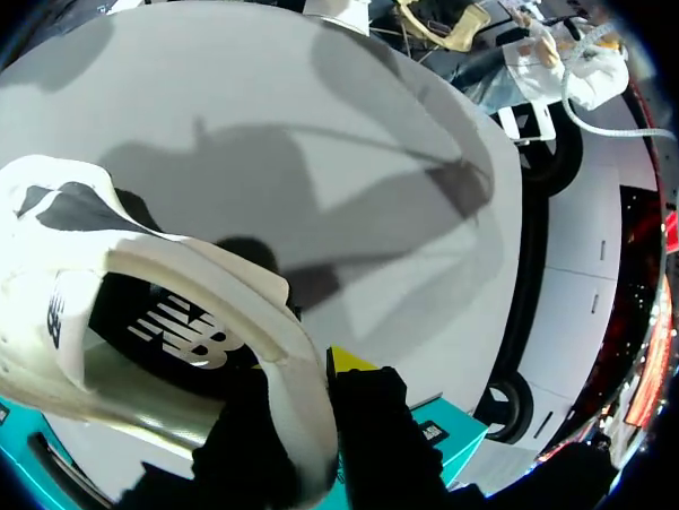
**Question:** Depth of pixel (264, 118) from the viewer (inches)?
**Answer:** 8.2 in.

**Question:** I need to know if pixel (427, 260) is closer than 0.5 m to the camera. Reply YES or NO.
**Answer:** YES.

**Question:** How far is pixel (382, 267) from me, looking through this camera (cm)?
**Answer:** 29.4 cm.

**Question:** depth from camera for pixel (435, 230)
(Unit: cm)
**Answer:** 33.4 cm.

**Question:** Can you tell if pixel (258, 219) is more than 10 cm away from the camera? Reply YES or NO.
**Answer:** YES.

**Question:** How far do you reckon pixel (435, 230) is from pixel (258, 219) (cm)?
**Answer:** 24.8 cm.

